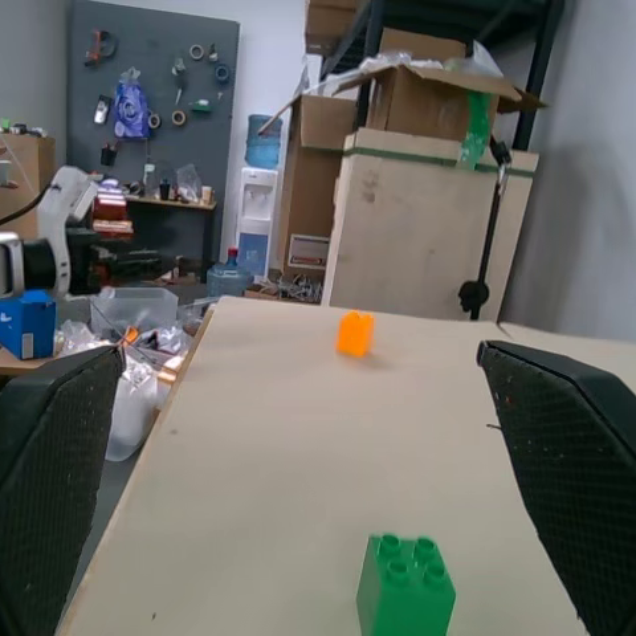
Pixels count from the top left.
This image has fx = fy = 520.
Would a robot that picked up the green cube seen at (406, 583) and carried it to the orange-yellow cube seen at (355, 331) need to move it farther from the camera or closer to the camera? farther
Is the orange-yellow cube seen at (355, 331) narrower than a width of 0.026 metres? no
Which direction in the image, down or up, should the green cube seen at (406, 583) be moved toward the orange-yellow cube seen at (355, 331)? up
